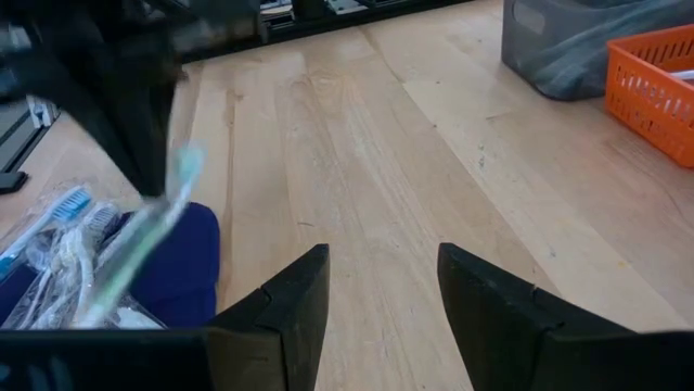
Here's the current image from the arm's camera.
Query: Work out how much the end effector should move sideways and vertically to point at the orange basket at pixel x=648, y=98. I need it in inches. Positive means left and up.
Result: [-8, +1]
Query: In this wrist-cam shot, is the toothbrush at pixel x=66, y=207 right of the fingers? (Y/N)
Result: N
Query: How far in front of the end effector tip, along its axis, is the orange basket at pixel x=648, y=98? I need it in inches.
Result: 7
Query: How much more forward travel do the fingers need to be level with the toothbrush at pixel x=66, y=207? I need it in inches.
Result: 6
